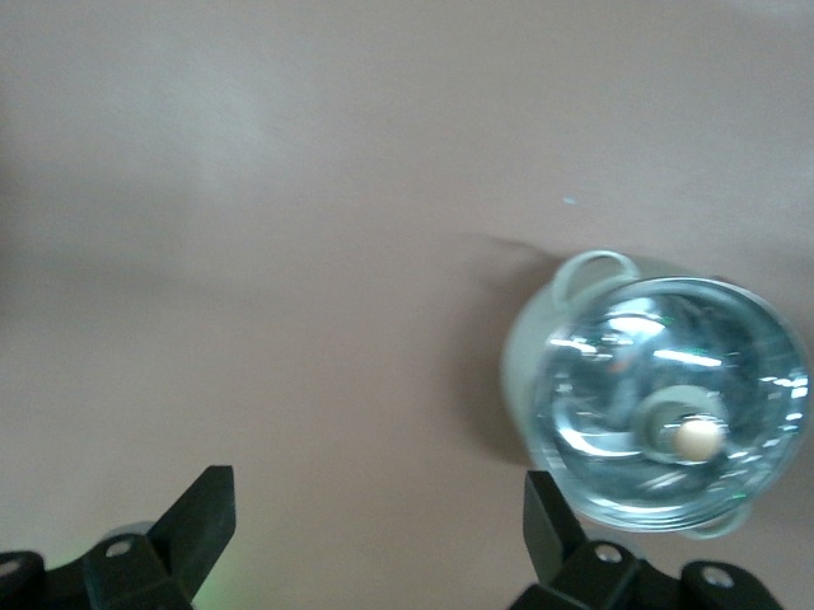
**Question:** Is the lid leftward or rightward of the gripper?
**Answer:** right

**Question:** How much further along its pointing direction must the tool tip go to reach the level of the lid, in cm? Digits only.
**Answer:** 22.2

